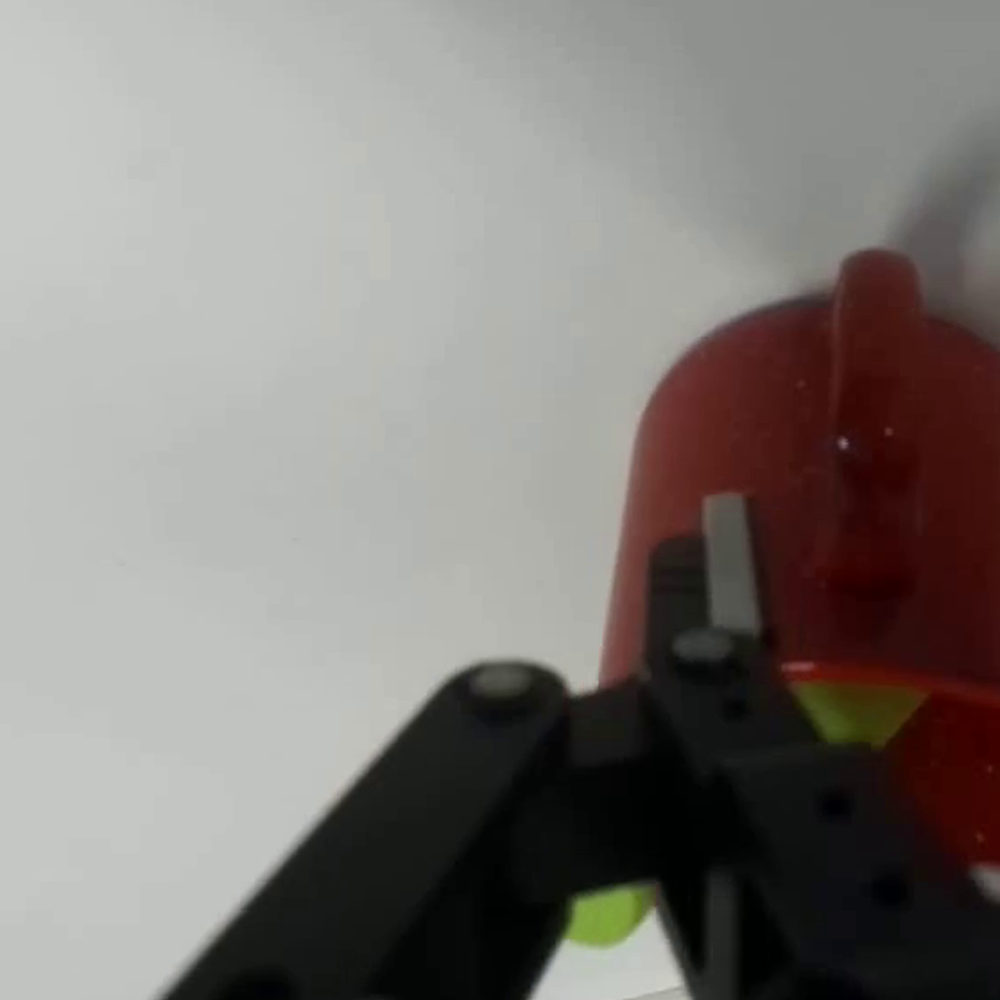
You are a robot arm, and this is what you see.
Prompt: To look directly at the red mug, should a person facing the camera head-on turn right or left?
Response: Left.

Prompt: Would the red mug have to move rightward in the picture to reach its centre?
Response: No.

